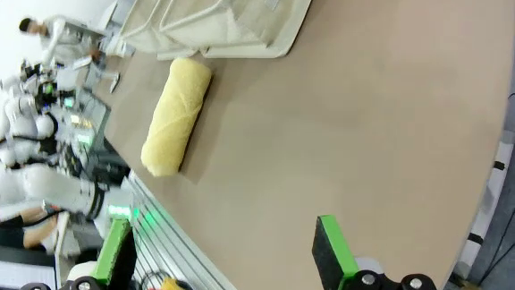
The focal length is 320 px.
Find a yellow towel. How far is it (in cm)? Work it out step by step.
Location: (178, 108)
Opposite edges: (154, 175), (194, 61)
Span in the image = sqrt((194 - 154)^2 + (175 - 61)^2) = 121 px
Real span ≈ 22.1 cm
Distance from the camera = focal length * real span / span in the image = 320 * 22.1 / 121 = 58.4 cm
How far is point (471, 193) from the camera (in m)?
0.22
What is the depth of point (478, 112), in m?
0.23
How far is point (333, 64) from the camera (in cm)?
38.4
